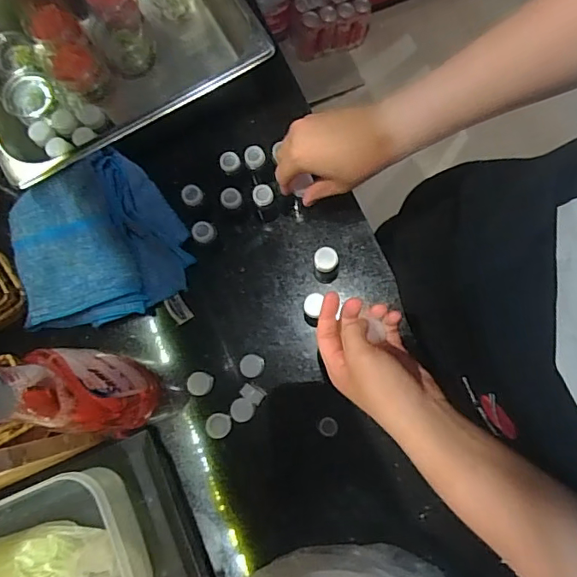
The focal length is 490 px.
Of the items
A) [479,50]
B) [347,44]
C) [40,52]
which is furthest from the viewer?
[347,44]

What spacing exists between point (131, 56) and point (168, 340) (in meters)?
0.36

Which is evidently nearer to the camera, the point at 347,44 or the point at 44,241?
the point at 44,241

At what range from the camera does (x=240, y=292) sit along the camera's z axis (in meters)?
0.59

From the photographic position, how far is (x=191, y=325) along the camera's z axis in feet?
1.92

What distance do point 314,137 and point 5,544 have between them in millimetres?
513

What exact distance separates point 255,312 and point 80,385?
0.21 m

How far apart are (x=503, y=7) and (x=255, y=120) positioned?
1549mm

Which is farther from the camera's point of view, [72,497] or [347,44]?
[347,44]

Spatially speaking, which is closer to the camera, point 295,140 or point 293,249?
point 295,140

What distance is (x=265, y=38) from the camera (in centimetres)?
54.3

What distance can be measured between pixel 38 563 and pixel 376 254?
1.564ft

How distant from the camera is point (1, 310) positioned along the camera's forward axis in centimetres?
55.2

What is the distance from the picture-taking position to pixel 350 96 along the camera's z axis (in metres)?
1.59

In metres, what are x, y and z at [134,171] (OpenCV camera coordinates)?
(-0.178, -0.136, 0.577)

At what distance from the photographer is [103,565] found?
47.8 centimetres

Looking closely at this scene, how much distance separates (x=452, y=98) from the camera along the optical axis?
0.42 meters

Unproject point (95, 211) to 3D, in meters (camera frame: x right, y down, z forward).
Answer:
(-0.214, -0.086, 0.557)

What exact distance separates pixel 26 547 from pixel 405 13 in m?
1.78

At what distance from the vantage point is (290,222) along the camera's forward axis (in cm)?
60.2

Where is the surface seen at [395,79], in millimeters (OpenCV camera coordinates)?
(362, -709, 1629)

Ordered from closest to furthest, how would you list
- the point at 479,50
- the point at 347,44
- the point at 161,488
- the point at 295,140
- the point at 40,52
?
the point at 479,50
the point at 295,140
the point at 161,488
the point at 40,52
the point at 347,44

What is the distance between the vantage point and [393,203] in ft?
3.00
